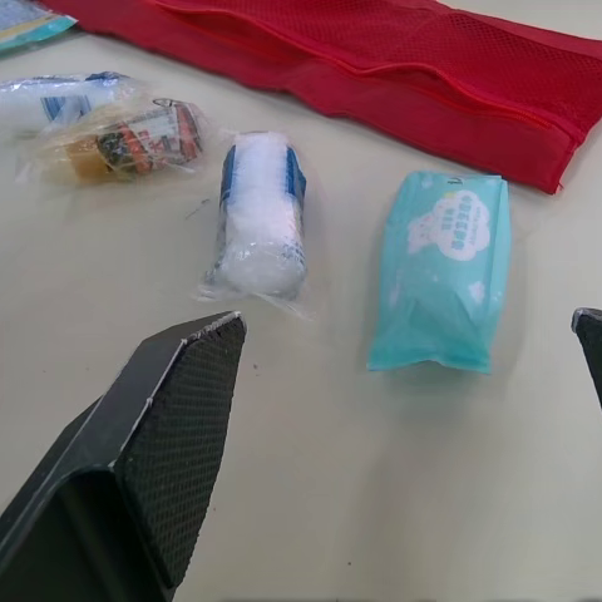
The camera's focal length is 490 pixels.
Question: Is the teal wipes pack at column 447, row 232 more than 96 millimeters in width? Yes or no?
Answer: no

